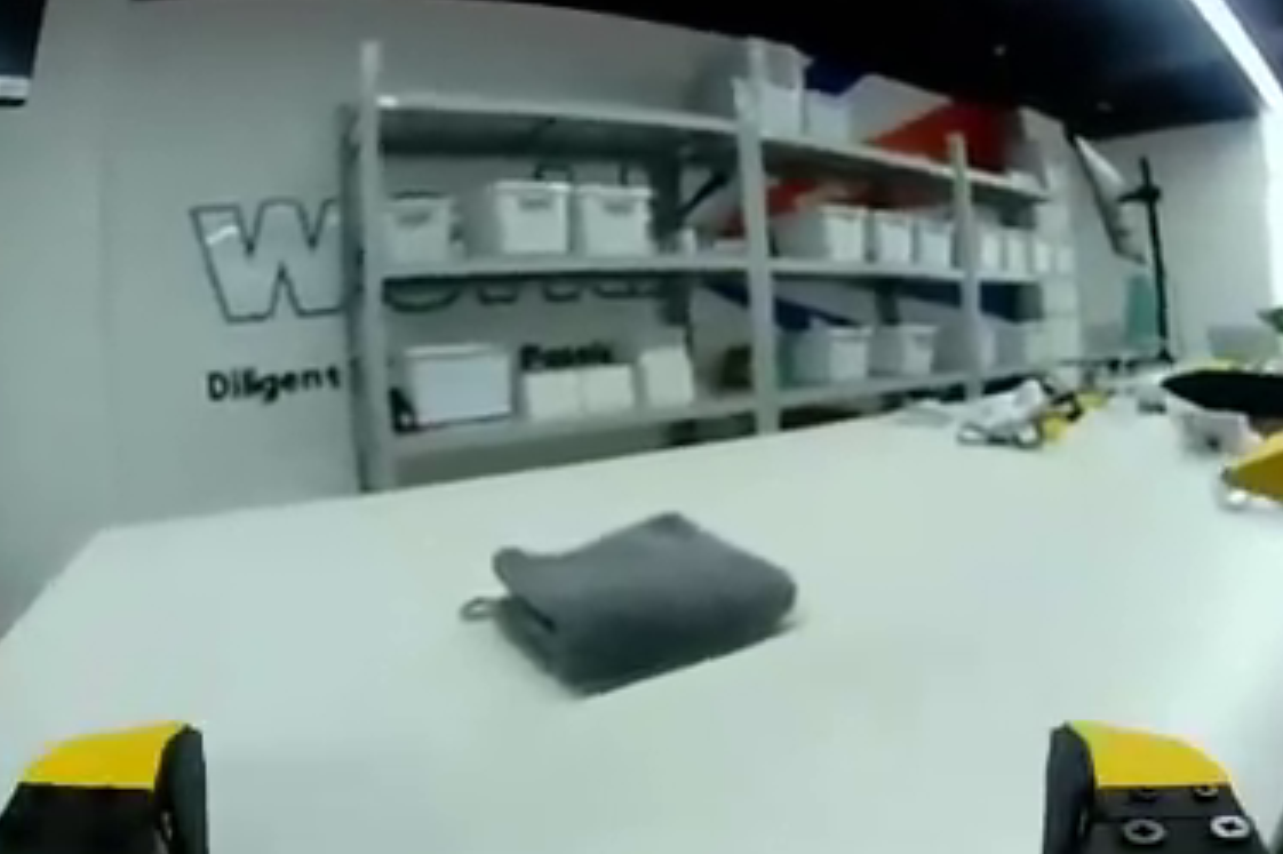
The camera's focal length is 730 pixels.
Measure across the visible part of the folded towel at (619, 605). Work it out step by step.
Actual span ≈ 21.8 cm
Endpoints: (505, 632), (779, 569)
Apparent span = sqrt((779 - 505)^2 + (632 - 569)^2) = 281 px
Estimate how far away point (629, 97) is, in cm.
320.8
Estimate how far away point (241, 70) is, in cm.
237.3
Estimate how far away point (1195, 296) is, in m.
4.43
